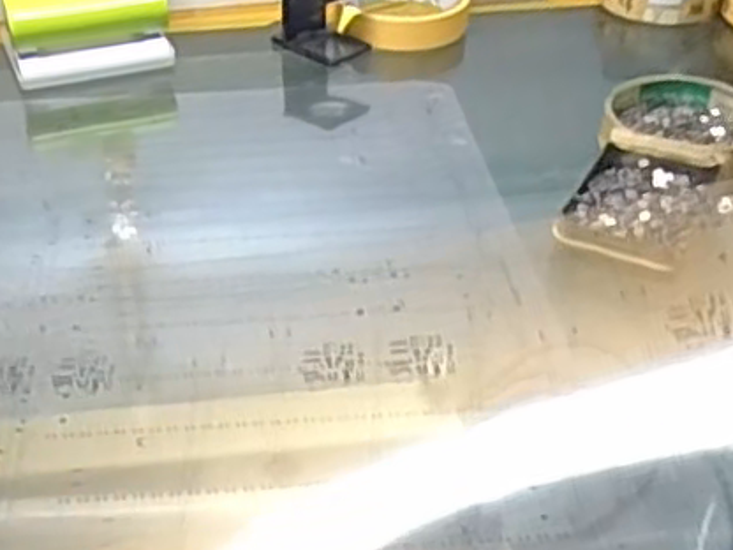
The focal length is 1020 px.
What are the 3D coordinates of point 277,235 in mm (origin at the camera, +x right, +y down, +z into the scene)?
(-45, -19, 500)

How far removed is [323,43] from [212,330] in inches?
14.04

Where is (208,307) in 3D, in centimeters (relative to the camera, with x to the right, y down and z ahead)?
(-6.5, 1.4, 40.9)

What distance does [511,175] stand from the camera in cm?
81.7

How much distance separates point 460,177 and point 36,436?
270 mm

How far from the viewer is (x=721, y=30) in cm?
75.4

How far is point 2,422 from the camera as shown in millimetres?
380

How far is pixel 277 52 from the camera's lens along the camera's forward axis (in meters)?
0.697

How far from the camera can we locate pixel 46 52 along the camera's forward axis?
0.634 metres

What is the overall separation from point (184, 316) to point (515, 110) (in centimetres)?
48.1

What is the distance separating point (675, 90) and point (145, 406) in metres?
0.379

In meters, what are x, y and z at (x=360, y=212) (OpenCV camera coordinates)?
(-0.005, -0.030, 0.520)

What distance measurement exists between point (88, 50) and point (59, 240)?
0.654 feet

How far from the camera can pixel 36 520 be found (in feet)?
1.130

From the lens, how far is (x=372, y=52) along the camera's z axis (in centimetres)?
70.0

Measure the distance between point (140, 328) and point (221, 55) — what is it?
32.6cm

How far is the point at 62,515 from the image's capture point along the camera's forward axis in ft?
1.137

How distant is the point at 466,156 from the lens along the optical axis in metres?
0.571
